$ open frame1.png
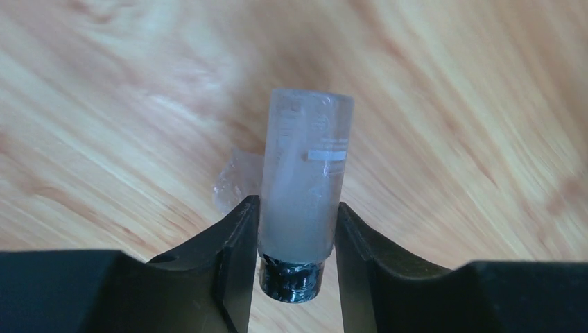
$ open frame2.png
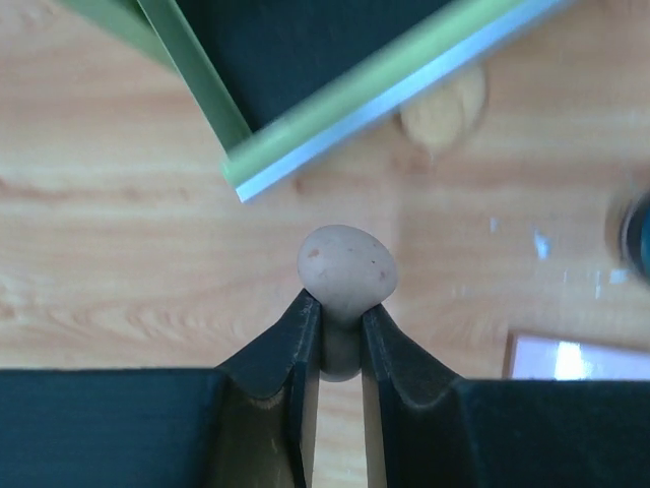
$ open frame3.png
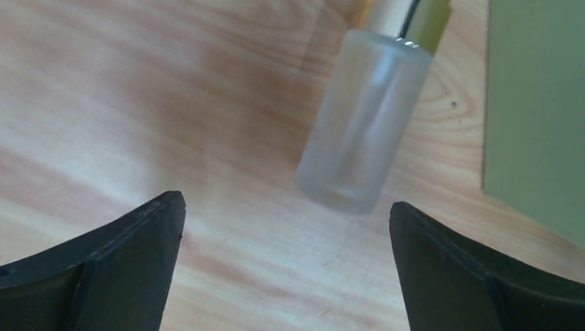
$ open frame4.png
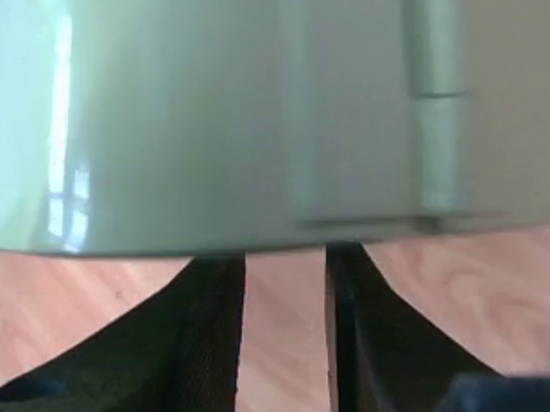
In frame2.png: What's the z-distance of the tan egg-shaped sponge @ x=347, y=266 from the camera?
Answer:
Estimated at 122 mm.
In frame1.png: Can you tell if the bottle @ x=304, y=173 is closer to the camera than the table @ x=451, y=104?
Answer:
yes
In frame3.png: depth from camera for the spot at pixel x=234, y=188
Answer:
Estimated at 186 mm.
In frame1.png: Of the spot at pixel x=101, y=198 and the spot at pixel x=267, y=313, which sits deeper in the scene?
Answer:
the spot at pixel x=267, y=313
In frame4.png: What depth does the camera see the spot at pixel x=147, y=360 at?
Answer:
I'd say 84 mm.
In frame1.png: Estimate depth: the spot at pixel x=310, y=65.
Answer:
Looks like 143 mm.
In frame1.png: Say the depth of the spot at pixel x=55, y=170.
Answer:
143 mm.
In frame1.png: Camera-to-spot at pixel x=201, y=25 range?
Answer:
Depth: 131 mm.
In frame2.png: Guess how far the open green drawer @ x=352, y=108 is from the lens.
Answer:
It's about 191 mm away.
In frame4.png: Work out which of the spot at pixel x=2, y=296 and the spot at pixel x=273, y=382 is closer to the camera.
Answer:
The spot at pixel x=273, y=382, I think.
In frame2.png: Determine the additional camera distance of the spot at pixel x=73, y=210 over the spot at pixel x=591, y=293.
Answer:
The gap is 79 mm.
